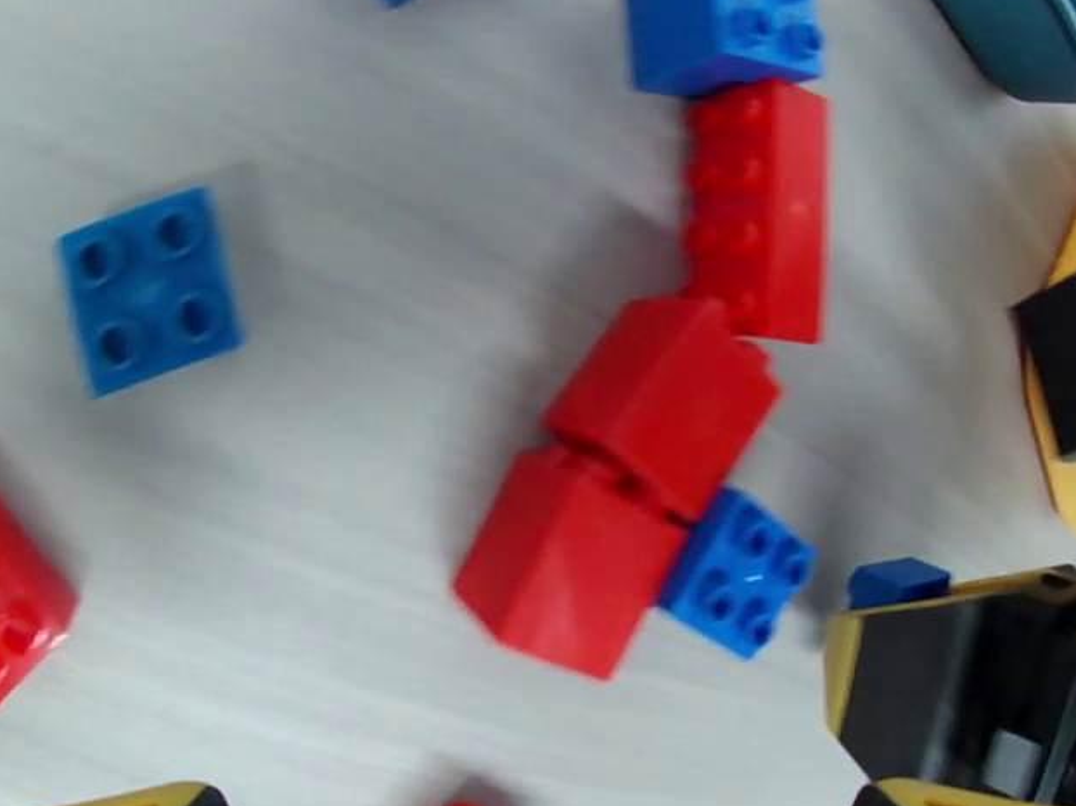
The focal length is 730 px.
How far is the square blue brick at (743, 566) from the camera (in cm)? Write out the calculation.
True size ≈ 3.1 cm
Edges: (700, 632), (774, 519)
Size in pixels = √((774 - 700)² + (632 - 519)²) = 135 px
Depth = focal length · true size / size in pixels = 730 · 3.1 / 135 = 16.8 cm
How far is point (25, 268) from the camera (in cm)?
11.9
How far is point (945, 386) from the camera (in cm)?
23.8
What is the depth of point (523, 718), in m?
0.191
